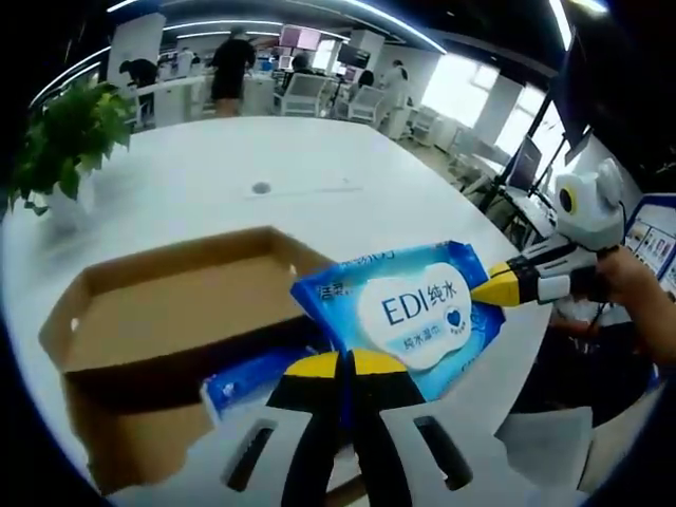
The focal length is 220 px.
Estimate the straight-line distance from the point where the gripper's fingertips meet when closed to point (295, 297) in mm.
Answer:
36

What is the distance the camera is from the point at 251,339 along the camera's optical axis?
15.6 cm

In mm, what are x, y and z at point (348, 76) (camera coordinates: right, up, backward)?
(28, 2848, -2820)

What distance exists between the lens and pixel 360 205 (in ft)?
1.55

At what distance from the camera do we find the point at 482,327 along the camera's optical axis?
15.8 cm

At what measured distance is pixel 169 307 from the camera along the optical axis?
175 mm

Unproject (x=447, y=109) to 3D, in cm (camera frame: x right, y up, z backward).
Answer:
(230.6, 324.7, -396.3)

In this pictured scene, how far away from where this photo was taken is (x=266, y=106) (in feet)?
7.44

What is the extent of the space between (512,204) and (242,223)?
85.6cm

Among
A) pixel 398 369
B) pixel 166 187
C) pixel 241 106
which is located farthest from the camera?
pixel 241 106

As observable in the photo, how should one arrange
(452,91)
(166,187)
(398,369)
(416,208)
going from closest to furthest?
(398,369)
(166,187)
(416,208)
(452,91)

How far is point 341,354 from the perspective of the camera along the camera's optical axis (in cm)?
10.9

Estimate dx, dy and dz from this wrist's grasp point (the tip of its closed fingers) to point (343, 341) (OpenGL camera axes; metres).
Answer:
(0.001, 0.002, 0.011)

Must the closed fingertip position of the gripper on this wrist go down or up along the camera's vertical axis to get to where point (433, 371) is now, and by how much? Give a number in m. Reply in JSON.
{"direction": "down", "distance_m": 0.026}

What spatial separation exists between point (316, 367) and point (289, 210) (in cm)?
34.2

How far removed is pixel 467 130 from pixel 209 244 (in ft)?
17.05

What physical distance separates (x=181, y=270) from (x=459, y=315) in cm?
31.2

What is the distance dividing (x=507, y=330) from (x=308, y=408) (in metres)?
0.45

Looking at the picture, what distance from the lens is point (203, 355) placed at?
5.25 inches

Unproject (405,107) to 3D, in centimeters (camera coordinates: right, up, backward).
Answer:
(100.4, 246.8, -315.2)

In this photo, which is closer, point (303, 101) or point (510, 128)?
point (303, 101)

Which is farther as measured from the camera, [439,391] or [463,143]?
[463,143]

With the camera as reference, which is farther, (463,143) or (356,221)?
(463,143)

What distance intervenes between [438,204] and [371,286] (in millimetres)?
556

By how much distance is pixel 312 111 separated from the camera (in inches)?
90.05

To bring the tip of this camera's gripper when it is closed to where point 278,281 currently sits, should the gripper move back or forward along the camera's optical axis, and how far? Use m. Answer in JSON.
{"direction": "forward", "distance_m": 0.107}

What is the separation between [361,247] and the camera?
1.257ft
